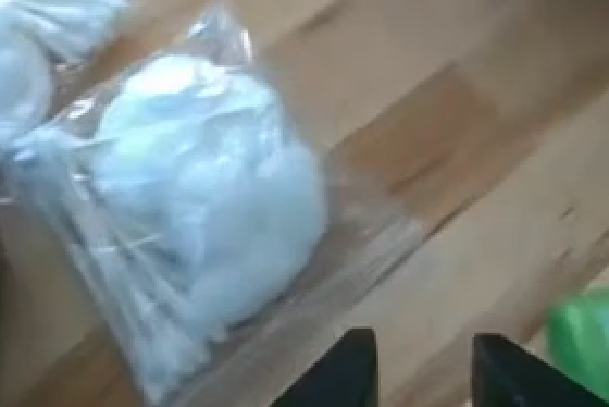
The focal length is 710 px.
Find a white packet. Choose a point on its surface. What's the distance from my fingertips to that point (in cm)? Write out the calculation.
Where the fingertips would meet: pixel (421, 371), depth ≈ 11.0 cm
White packet: pixel (229, 240), depth ≈ 19.6 cm
Ahead = object depth - fingertip depth = 19.6 - 11.0 = 8.6 cm
Right of the fingertips ≈ -4.5 cm
Down from the fingertips ≈ -2.1 cm
Total distance = sqrt(ahead^2 + right^2 + down^2) = sqrt(8.6^2 + (-4.5)^2 + (-2.1)^2) = 9.9 cm
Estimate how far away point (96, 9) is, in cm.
22.0
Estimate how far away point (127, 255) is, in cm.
19.4
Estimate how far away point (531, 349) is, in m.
0.219
